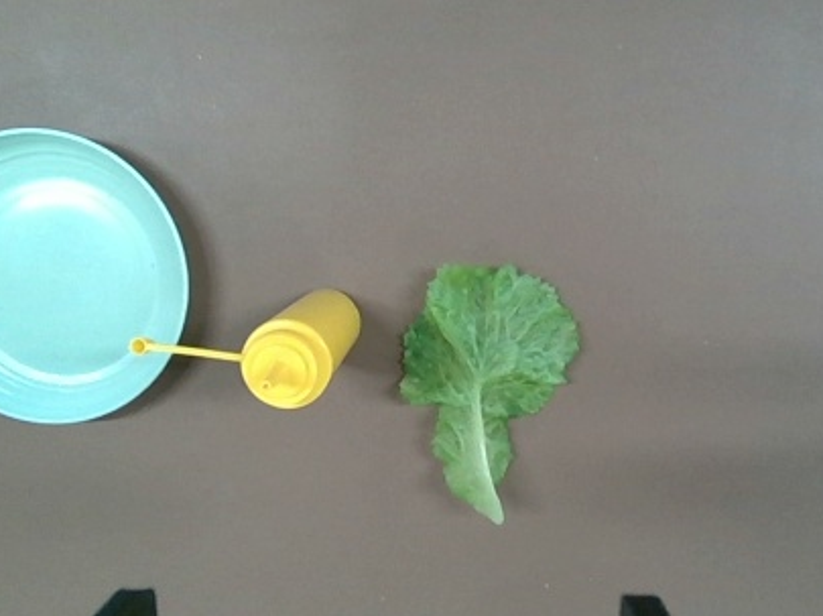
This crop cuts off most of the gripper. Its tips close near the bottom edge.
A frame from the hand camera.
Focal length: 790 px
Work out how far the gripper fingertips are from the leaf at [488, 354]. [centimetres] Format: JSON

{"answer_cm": 36.9}

